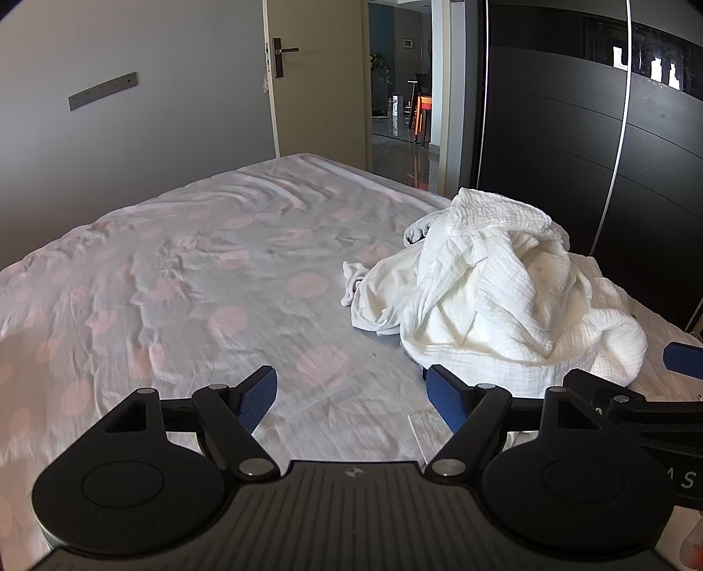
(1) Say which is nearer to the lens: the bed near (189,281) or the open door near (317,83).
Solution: The bed.
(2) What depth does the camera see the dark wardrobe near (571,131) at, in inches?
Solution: Approximately 45 in.
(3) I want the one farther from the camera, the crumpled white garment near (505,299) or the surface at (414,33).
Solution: The surface at (414,33).
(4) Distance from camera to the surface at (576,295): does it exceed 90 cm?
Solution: No.
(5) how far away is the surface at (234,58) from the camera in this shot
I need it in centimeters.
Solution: Approximately 146 cm.
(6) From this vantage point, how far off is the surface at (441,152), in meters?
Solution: Approximately 1.78 m.
